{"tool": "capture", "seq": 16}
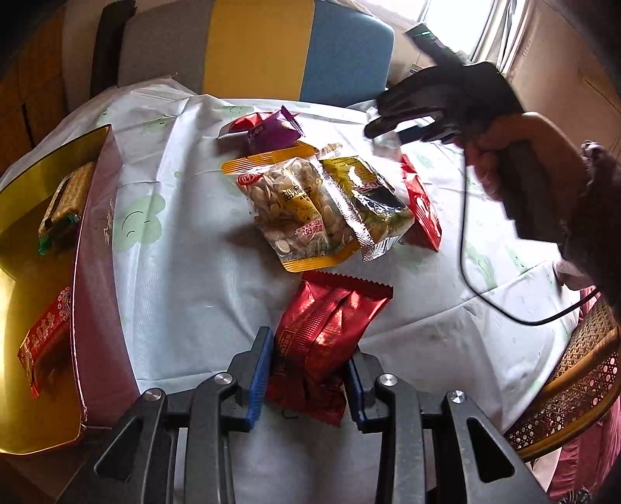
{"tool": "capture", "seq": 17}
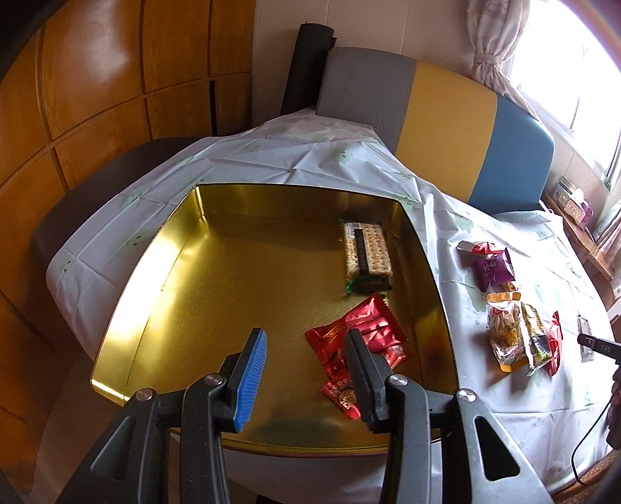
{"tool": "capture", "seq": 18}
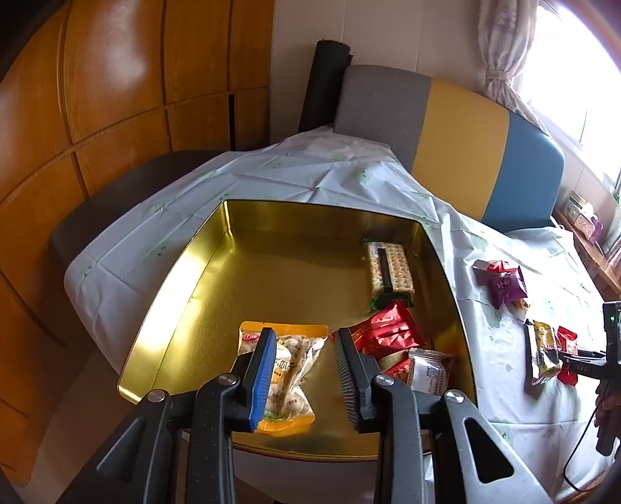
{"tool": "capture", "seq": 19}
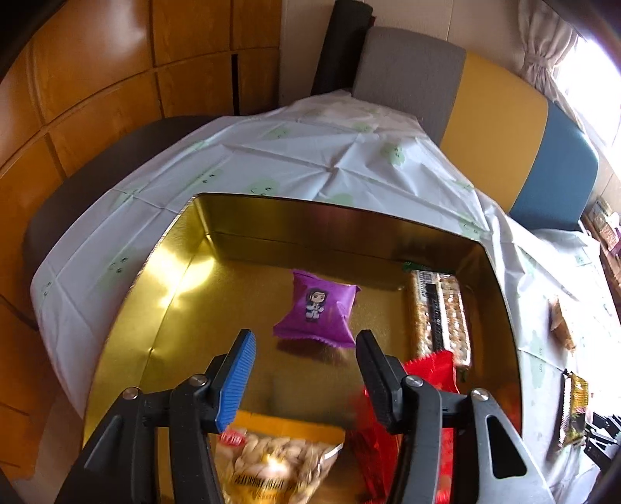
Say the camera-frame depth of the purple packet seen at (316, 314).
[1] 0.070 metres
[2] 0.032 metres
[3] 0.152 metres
[3] 0.152 metres

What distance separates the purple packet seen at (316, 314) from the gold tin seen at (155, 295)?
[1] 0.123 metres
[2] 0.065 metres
[1] 0.123 metres

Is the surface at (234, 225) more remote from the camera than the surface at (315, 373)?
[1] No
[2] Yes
[2] Yes

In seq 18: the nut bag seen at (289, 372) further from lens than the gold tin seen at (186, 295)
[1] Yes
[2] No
[2] No

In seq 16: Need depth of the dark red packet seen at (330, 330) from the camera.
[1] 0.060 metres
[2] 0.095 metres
[2] 0.095 metres

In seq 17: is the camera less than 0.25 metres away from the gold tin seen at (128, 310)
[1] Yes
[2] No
[1] Yes

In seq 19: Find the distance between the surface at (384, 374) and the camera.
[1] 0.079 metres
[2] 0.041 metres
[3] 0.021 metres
[1] 0.079 metres

